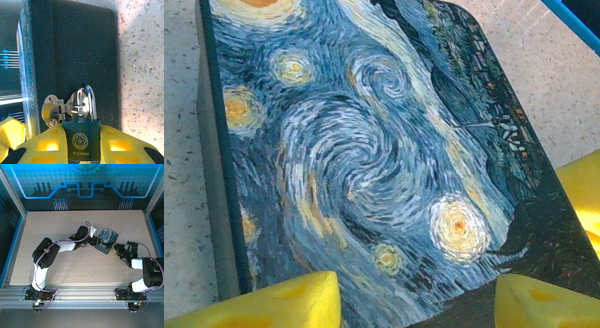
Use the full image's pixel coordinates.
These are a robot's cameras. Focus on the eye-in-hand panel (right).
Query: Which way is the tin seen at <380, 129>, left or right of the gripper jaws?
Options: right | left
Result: left
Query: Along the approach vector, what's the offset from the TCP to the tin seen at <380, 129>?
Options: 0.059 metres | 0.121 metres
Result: 0.059 metres
